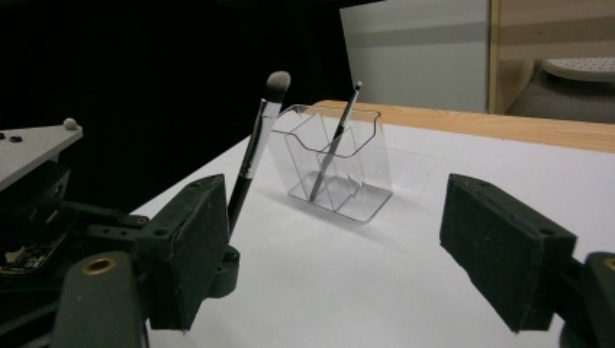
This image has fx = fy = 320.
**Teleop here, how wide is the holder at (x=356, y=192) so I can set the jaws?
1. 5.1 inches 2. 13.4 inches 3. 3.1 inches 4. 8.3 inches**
1

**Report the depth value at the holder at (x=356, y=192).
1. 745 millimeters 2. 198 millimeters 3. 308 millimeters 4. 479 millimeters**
3

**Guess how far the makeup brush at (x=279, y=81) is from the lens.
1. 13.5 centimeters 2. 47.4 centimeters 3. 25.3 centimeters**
1

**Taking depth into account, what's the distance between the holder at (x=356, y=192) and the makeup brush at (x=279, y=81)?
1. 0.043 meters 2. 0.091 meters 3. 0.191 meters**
3

